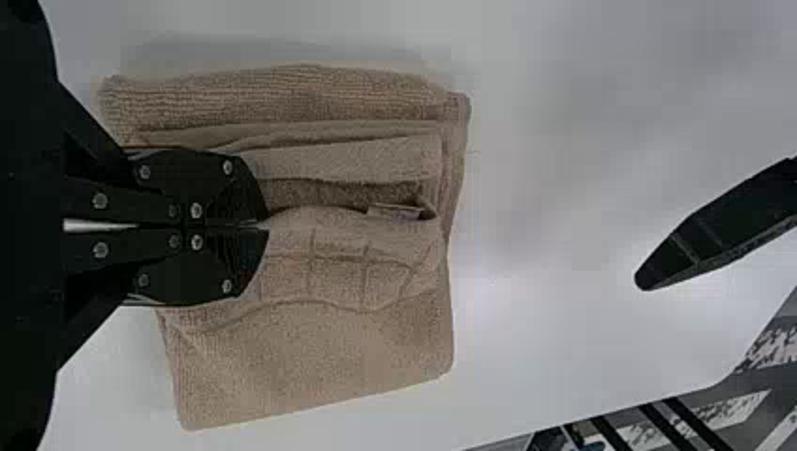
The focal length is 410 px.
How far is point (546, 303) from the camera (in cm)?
37.7
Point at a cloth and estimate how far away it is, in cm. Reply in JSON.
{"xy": [346, 136], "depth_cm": 22.3}
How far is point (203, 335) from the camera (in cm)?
22.7
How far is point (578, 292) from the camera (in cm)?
38.5
